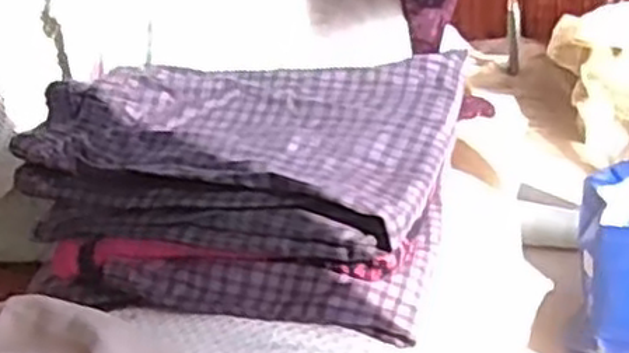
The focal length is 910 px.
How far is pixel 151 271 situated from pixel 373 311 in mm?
158

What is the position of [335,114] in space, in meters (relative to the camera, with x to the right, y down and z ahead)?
(0.016, -0.047, 0.693)

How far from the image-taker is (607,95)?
6.803 ft

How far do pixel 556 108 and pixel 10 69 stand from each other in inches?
65.13

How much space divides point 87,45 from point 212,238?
1.083ft

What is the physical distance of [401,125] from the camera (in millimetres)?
671

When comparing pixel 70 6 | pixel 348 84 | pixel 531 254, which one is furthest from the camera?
pixel 531 254

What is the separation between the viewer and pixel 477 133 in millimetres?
2207

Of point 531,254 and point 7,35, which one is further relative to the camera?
point 531,254

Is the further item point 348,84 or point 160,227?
point 348,84

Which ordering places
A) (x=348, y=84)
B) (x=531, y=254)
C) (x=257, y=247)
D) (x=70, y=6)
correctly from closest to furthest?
(x=257, y=247) → (x=348, y=84) → (x=70, y=6) → (x=531, y=254)

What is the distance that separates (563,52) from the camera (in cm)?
218.7

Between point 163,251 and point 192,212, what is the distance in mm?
35

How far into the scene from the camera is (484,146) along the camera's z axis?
213.3 cm

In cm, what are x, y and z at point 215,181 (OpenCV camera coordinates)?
(-6.7, 0.3, 60.7)

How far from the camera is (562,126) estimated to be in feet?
7.22

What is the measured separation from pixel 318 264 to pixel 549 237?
45.17 inches

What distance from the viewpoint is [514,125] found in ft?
7.43

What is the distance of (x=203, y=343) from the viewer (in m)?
0.58

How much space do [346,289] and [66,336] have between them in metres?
0.19

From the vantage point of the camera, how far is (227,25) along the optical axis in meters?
0.83

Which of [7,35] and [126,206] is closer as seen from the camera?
[126,206]

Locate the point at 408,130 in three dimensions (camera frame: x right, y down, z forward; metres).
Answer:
(0.068, -0.033, 0.666)
